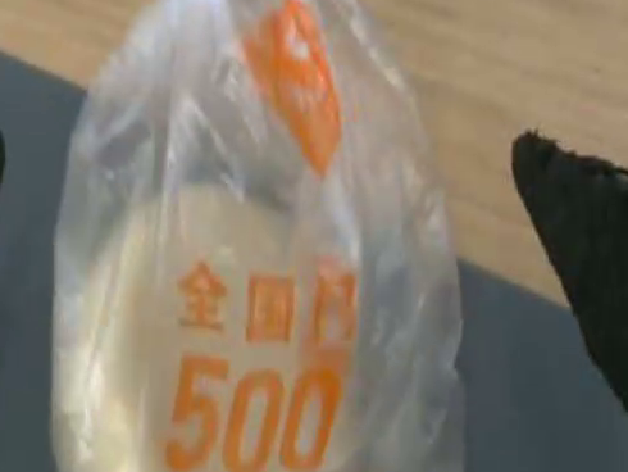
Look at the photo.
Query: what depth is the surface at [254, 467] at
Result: 114 millimeters
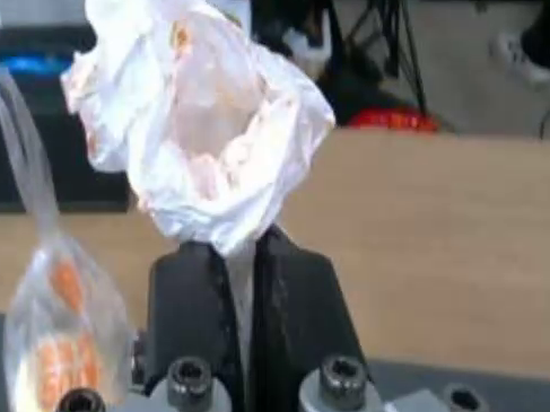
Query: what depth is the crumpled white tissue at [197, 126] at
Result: 125 millimeters
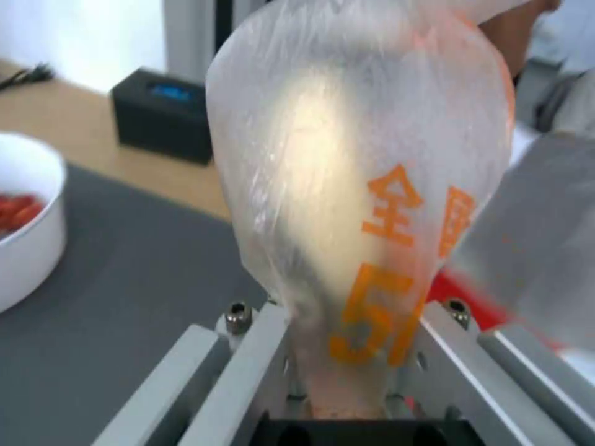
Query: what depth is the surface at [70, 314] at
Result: 409 millimeters
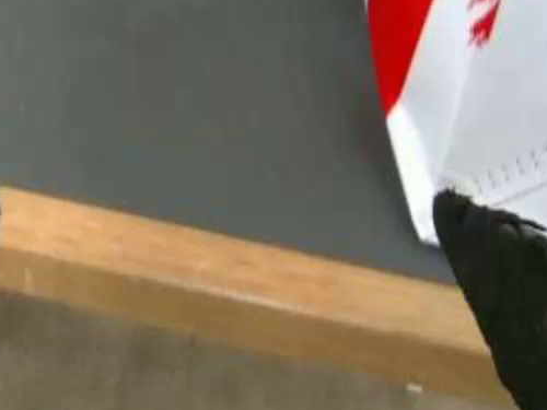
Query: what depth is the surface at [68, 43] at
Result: 318 millimeters
